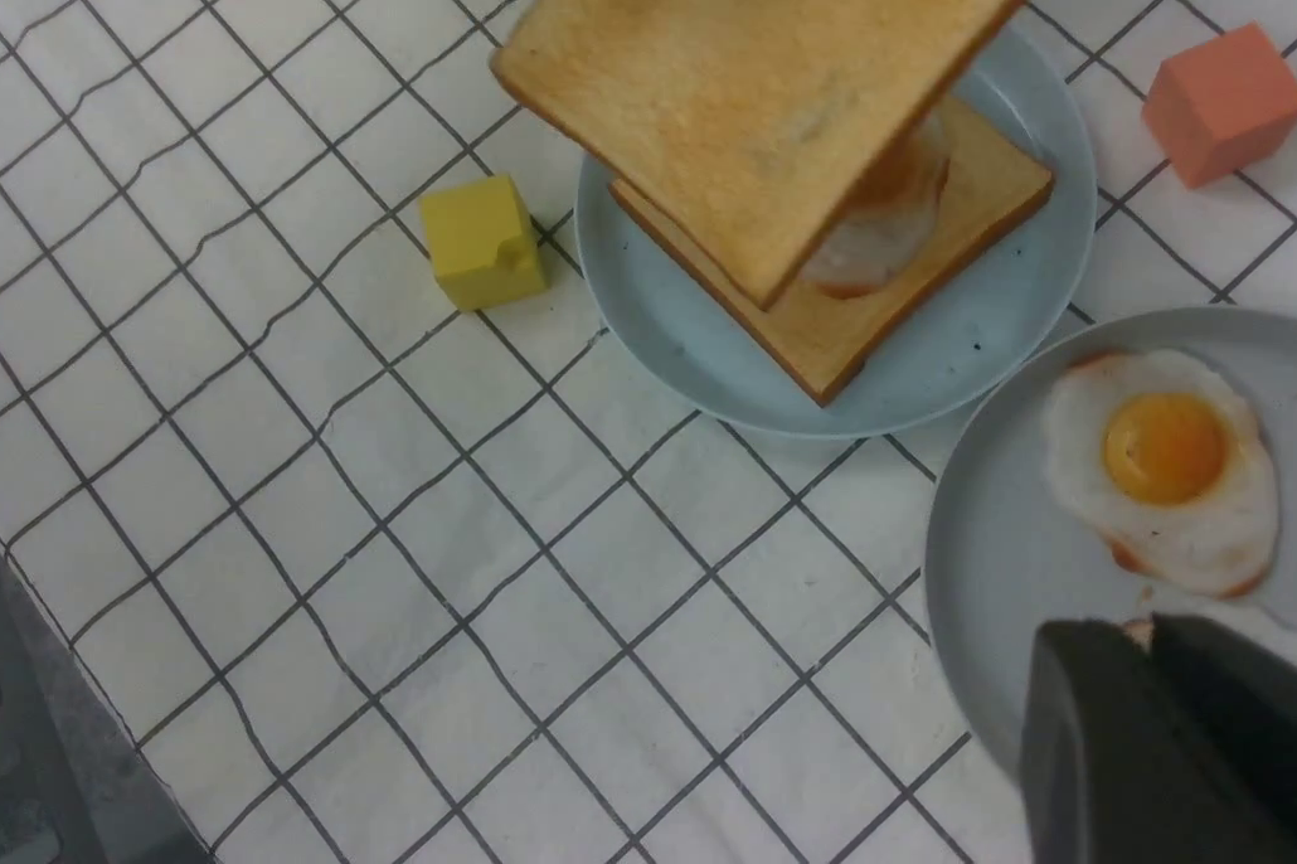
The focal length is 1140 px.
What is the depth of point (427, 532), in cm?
42.0
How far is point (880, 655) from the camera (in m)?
0.39
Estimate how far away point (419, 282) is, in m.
0.45
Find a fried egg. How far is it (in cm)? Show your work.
Position in the image: (1160, 471)
Edge pixels: (1157, 352), (1163, 579)
Apparent size = √((1163 - 1157)² + (579 - 352)²) = 227 px
Physical size ≈ 7.8 cm
Distance = focal length × physical size / apparent size = 1140 × 7.8 / 227 = 39.2 cm
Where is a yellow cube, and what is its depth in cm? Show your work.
Position in the image: (477, 219)
Edge pixels: (465, 185), (497, 302)
Apparent size = √((497 - 465)² + (302 - 185)²) = 121 px
Physical size ≈ 4.4 cm
Distance = focal length × physical size / apparent size = 1140 × 4.4 / 121 = 41.5 cm
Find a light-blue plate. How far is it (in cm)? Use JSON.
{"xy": [976, 330], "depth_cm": 41.2}
